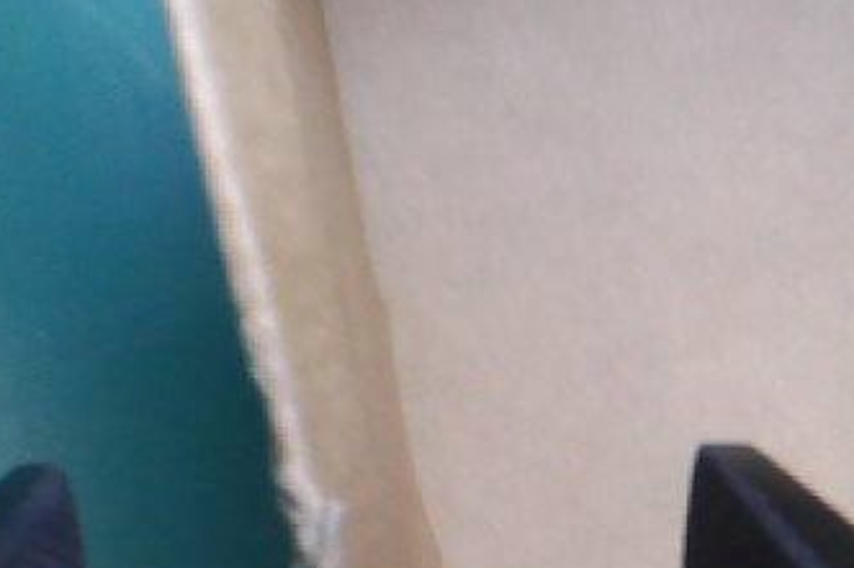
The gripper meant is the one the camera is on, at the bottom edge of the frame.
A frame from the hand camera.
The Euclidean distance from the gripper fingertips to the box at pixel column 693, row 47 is 5 inches.
